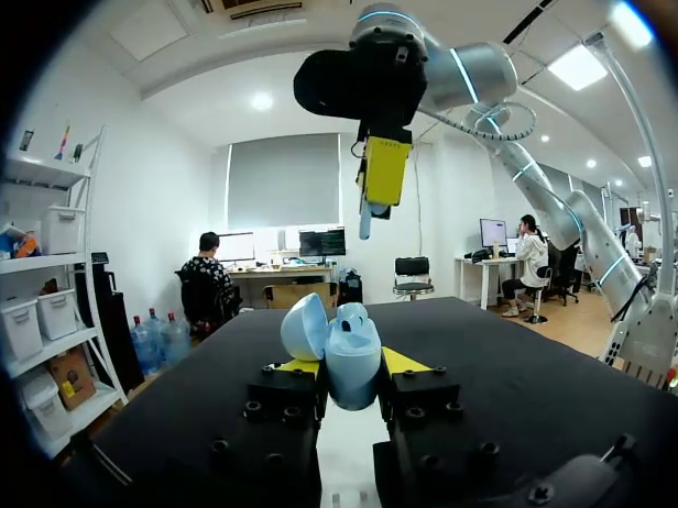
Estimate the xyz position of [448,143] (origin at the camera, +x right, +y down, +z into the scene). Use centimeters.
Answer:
(143.6, -149.8, 259.7)

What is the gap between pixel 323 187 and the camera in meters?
2.867

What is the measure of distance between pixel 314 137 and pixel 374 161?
10.352ft

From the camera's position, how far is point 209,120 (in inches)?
81.18

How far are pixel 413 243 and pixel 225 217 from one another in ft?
8.298

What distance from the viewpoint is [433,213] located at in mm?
2882

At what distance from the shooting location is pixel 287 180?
2.863 metres

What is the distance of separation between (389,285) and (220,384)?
2.728 meters

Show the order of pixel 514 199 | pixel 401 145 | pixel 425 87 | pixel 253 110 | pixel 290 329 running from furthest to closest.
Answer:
pixel 514 199, pixel 253 110, pixel 425 87, pixel 401 145, pixel 290 329

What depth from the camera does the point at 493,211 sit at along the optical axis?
8.535 ft

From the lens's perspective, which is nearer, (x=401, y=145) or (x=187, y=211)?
(x=401, y=145)

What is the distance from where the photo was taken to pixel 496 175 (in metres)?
2.644

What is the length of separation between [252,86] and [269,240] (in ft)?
6.083

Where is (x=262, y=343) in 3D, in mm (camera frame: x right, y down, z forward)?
(-154, 176, 419)

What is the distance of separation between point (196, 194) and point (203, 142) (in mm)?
771

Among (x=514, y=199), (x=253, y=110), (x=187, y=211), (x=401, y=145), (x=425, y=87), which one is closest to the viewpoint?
(x=401, y=145)

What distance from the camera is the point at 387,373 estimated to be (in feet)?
0.285

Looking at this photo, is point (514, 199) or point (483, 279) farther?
point (514, 199)

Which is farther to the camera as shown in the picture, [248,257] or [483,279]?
[248,257]

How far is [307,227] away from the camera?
2.867 metres

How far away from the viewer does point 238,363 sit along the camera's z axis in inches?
13.02

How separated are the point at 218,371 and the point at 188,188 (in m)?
2.858

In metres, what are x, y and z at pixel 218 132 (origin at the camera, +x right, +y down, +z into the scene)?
(-1.567, -1.567, 2.397)
